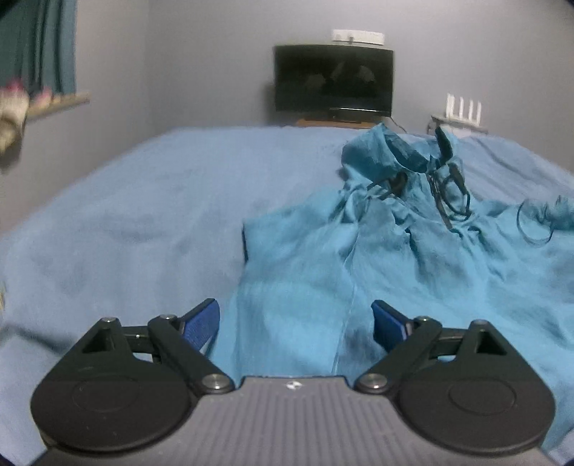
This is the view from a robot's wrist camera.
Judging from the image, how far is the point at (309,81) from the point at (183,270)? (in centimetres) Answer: 169.8 cm
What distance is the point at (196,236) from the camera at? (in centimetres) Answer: 33.3 cm
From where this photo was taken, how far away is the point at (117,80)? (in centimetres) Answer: 155.5 cm
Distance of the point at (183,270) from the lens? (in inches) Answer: 10.9 in
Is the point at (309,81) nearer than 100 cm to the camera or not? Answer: no
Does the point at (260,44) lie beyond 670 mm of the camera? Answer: yes
